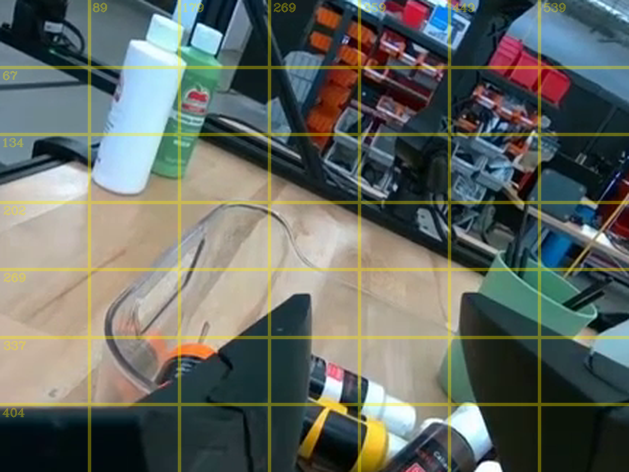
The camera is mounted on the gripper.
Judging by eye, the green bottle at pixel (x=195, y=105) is 0.50 meters from the camera.
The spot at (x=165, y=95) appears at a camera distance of 0.42 meters.
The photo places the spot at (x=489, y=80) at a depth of 1.93 meters.
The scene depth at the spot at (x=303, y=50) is 2.40 meters.
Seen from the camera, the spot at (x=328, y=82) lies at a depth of 2.38 meters.
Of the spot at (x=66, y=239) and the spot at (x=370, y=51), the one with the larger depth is the spot at (x=370, y=51).
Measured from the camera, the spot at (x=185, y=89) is 0.48 meters away.
